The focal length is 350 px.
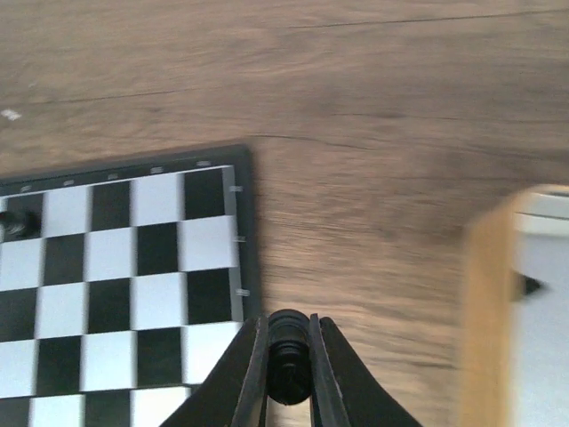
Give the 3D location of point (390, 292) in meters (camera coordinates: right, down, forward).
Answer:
(0.065, 0.047, 0.208)

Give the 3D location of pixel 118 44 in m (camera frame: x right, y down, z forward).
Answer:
(-0.131, -0.135, 0.275)

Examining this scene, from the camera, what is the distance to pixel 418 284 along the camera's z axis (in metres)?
0.207

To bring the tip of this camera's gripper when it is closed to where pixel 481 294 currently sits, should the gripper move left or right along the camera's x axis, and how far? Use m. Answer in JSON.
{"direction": "right", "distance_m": 0.098}

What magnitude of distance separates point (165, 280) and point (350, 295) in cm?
11.3

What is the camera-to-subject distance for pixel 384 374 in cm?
19.9

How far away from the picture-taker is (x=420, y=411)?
0.192m

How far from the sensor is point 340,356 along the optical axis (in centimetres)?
6.9

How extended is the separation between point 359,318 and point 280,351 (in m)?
0.134

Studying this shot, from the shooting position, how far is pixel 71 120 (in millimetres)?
264

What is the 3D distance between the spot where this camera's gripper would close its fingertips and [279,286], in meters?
0.123

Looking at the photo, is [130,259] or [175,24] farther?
[175,24]

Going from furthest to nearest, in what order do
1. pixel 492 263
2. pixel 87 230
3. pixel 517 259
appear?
pixel 87 230 > pixel 517 259 > pixel 492 263

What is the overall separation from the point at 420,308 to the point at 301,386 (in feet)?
0.477

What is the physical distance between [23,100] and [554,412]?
1.350 feet

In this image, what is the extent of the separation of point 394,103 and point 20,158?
0.279 meters

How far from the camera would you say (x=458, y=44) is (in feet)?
0.781

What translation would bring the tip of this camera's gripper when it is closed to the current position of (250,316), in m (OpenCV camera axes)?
(-0.020, 0.025, 0.105)

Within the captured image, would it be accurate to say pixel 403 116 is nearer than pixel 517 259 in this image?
No

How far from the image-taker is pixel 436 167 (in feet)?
0.726

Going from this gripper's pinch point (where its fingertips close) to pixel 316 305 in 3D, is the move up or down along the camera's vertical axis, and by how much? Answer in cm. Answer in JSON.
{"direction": "down", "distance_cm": 2.2}

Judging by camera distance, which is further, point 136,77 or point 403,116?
point 136,77

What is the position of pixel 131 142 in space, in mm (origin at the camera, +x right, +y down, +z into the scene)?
(-111, -52, 253)

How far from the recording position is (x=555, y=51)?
22.8 cm

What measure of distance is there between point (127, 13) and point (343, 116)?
0.199m

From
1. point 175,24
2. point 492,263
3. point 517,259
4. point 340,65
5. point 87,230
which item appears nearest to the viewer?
point 492,263

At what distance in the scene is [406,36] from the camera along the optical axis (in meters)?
0.244
